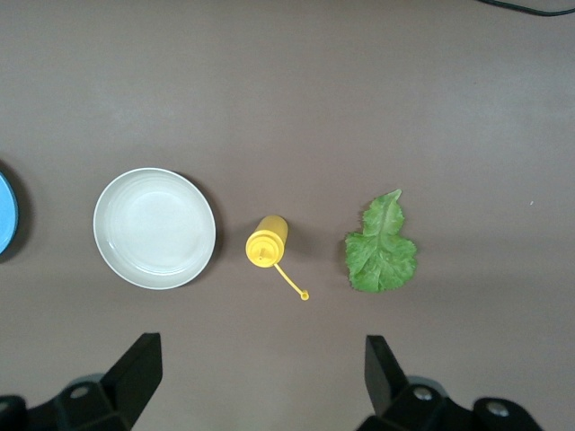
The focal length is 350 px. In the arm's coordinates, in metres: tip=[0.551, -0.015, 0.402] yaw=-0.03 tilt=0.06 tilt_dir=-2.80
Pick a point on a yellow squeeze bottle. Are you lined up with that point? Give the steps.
Yellow squeeze bottle: pixel (267, 241)
Going straight down, the gripper lands at: (293, 220)
Error right in the image ≈ -0.028 m
Error up in the image ≈ -0.004 m
Image right, in the arm's axes = (cos(yaw), sin(yaw)) = (cos(-0.03), sin(-0.03)) = (1.000, -0.030)
Image up, in the arm's axes = (-sin(yaw), cos(yaw)) = (0.030, 1.000)
Move = error right × image right + error up × image up = -0.028 × (1.000, -0.030) + (-0.004) × (0.030, 1.000) = (-0.028, -0.003) m
New position = tip + move = (0.551, -0.015) + (-0.028, -0.003) = (0.523, -0.018) m
Distance to move = √((-0.028)² + (-0.003)²) = 0.028 m
Lined up (within 0.02 m)? 0.028 ≥ 0.02, so no
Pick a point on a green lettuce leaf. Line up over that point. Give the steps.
Green lettuce leaf: pixel (381, 247)
Going straight down, the gripper lands at: (293, 220)
Error right in the image ≈ 0.137 m
Error up in the image ≈ -0.041 m
Image right, in the arm's axes = (cos(yaw), sin(yaw)) = (cos(-0.03), sin(-0.03)) = (1.000, -0.030)
Image up, in the arm's axes = (-sin(yaw), cos(yaw)) = (0.030, 1.000)
Move = error right × image right + error up × image up = 0.137 × (1.000, -0.030) + (-0.041) × (0.030, 1.000) = (0.136, -0.045) m
New position = tip + move = (0.551, -0.015) + (0.136, -0.045) = (0.687, -0.060) m
Distance to move = √(0.136² + (-0.045)²) = 0.143 m
Already lined up (within 0.02 m)? 0.143 ≥ 0.02, so no
